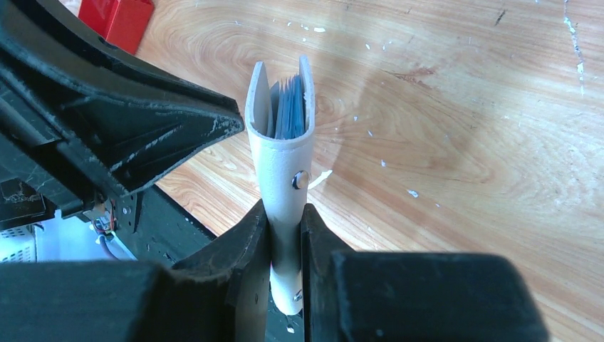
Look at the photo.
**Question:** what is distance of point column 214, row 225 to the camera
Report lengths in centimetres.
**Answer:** Depth: 31.1 centimetres.

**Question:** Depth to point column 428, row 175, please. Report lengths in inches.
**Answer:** 7.2 inches from the camera.

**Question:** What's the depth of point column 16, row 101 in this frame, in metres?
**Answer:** It's 0.113 metres away.

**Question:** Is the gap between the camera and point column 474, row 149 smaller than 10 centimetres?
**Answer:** no

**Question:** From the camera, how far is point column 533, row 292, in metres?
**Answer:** Estimated at 0.162 metres.

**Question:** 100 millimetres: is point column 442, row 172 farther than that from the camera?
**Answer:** yes

